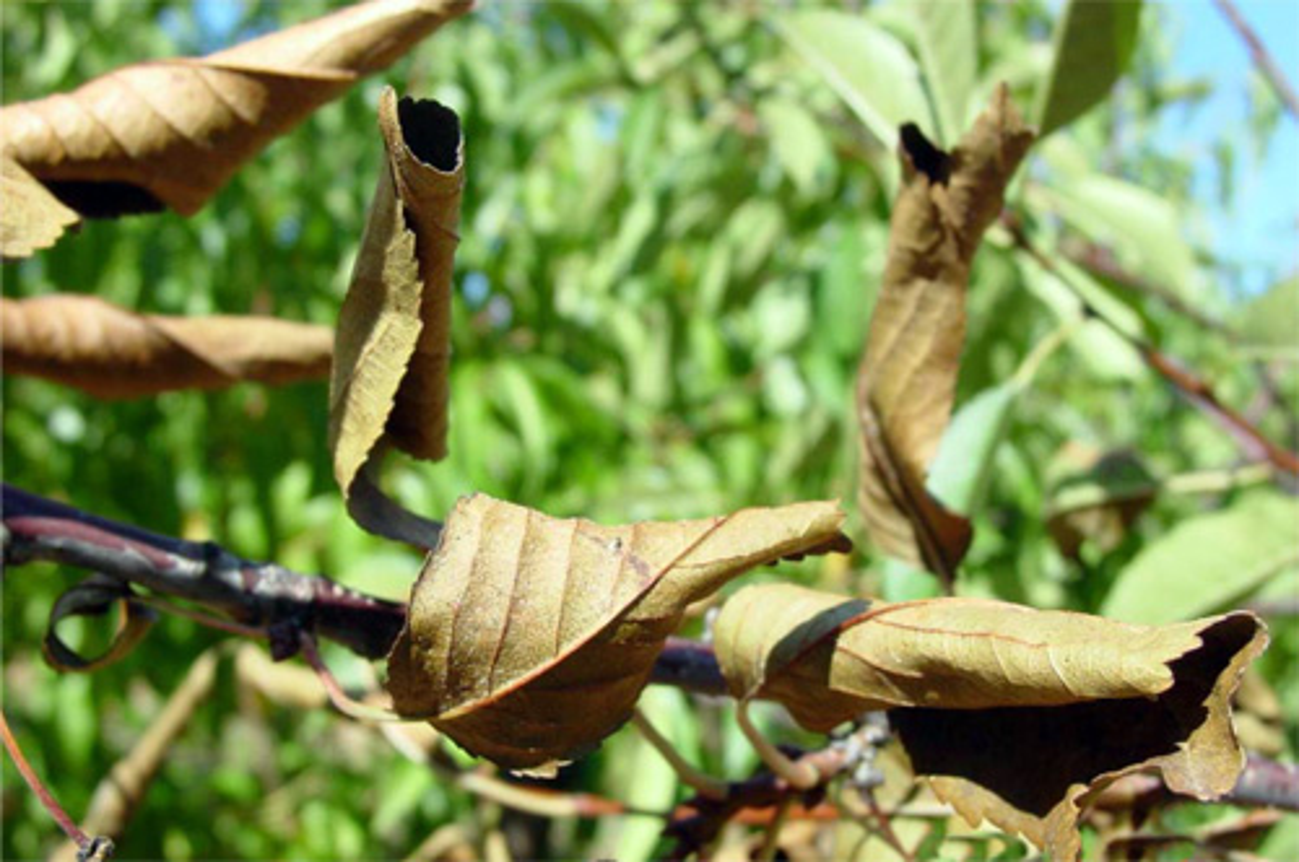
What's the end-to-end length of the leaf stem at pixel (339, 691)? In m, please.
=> 0.016 m
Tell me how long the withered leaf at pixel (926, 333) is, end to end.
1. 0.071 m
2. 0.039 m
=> 1
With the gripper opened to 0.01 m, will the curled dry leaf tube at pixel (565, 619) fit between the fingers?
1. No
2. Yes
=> 1
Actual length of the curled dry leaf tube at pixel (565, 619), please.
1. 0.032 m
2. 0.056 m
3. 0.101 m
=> 2
